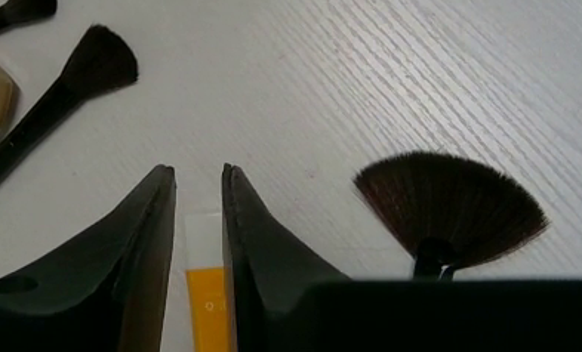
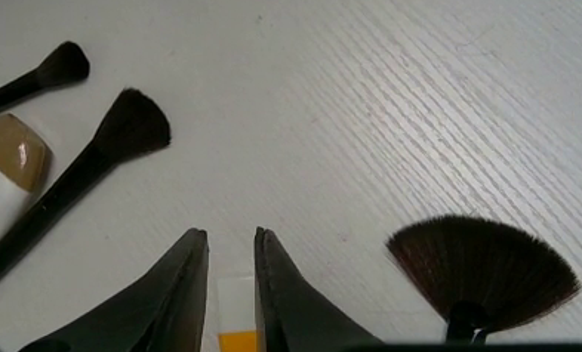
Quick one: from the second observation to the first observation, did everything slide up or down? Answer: up
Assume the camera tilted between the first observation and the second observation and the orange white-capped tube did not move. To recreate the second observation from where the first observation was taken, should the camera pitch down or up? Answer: up
